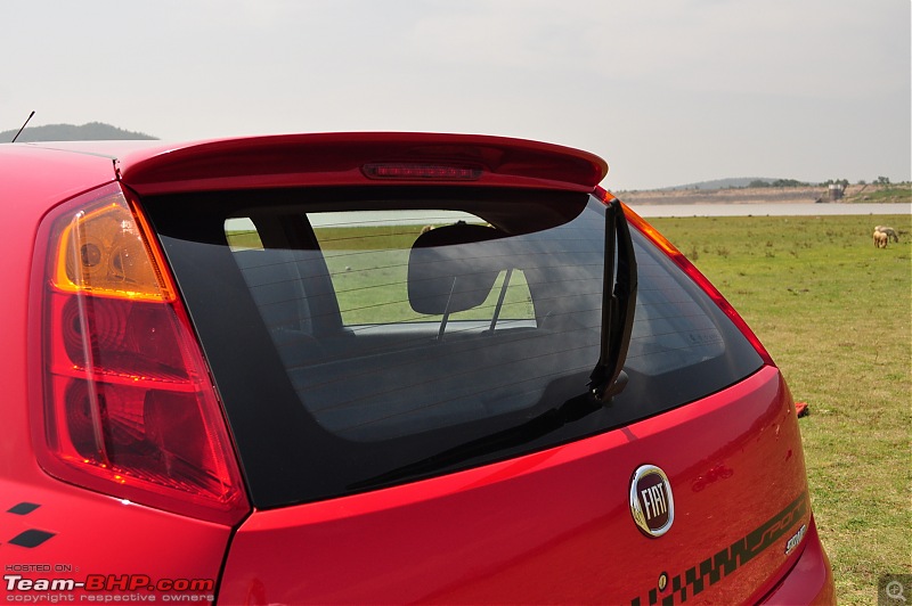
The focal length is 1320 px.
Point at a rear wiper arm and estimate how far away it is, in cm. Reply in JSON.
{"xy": [616, 305], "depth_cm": 203.7}
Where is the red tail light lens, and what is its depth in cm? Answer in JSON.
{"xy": [124, 369], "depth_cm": 173.0}
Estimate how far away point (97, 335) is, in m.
1.739
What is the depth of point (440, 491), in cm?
176.3
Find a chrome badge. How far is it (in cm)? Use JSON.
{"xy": [652, 500], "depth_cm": 192.9}
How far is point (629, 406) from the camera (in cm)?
203.9
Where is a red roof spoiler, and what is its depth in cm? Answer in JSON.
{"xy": [353, 160], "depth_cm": 195.9}
